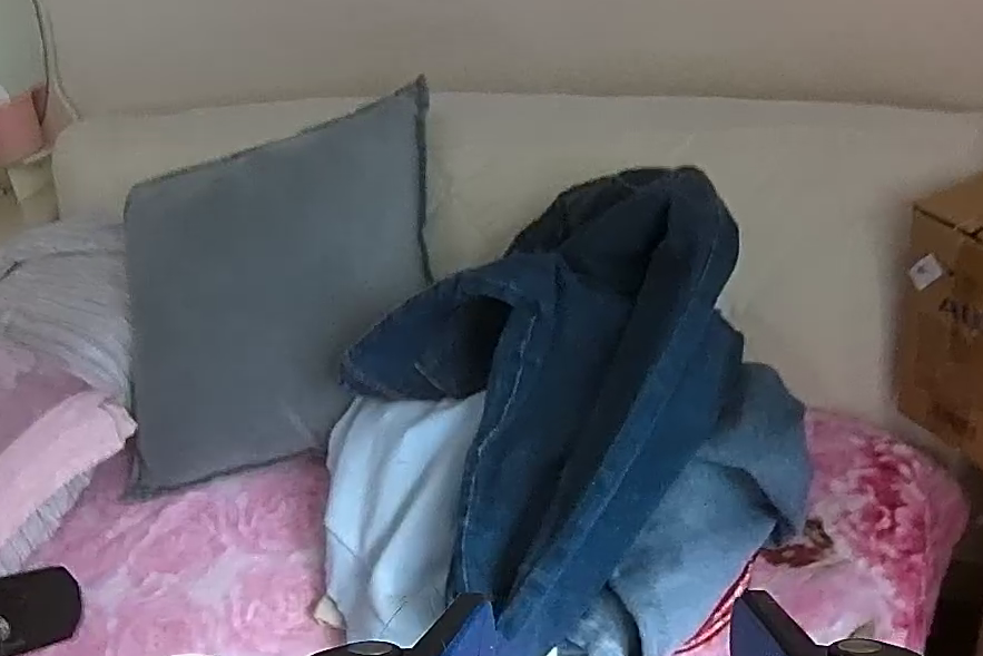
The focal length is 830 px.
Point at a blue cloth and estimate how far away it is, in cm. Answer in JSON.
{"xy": [596, 340], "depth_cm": 61.3}
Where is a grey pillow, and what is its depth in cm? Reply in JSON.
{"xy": [268, 254], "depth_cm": 80.5}
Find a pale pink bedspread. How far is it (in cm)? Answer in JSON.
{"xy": [218, 566], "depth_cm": 73.6}
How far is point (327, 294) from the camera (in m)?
0.812
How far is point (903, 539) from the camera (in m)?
0.676
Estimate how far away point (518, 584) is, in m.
0.559
